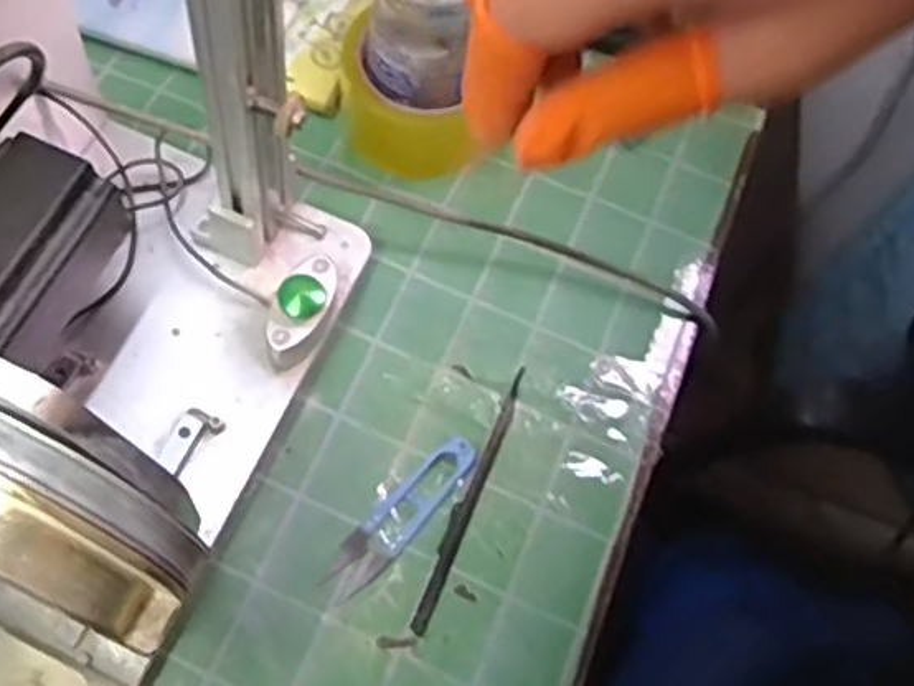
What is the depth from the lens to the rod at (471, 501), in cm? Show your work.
Edge pixels: (522, 367), (413, 634)
Actual span parallel to the image plane ≈ 14.9 cm
Apparent span = sqrt((522 - 413)^2 + (634 - 367)^2) = 288 px
Focal length ≈ 920 px
Distance = focal length * actual span / apparent span = 920 * 14.9 / 288 = 47.6 cm
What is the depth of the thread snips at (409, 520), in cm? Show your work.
Edge pixels: (476, 451), (330, 601)
Actual span parallel to the image plane ≈ 10.6 cm
Apparent span = sqrt((476 - 330)^2 + (601 - 451)^2) = 209 px
Distance = focal length * actual span / apparent span = 920 * 10.6 / 209 = 46.7 cm
